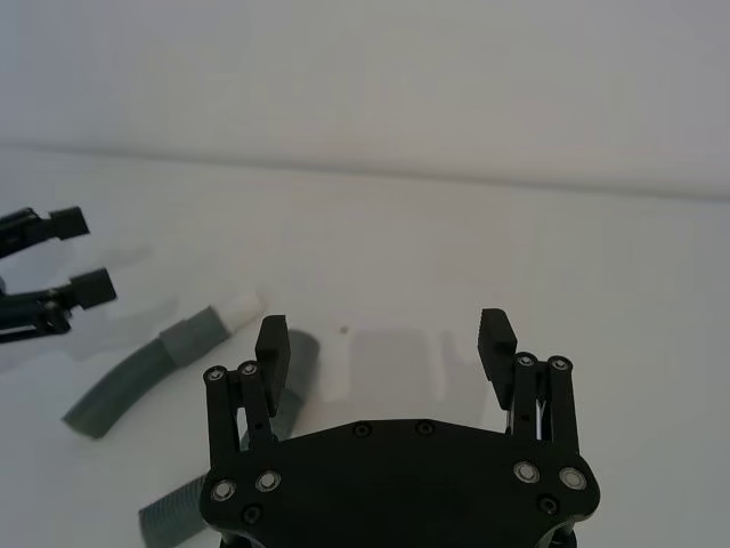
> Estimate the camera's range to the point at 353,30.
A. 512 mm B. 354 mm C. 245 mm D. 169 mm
B
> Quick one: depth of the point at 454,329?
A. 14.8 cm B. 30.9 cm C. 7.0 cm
B
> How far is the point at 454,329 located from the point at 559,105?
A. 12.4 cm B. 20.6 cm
B
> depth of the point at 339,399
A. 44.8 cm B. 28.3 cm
B
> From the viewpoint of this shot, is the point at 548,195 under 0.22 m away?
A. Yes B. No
B
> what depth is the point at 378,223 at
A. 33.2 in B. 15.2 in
B
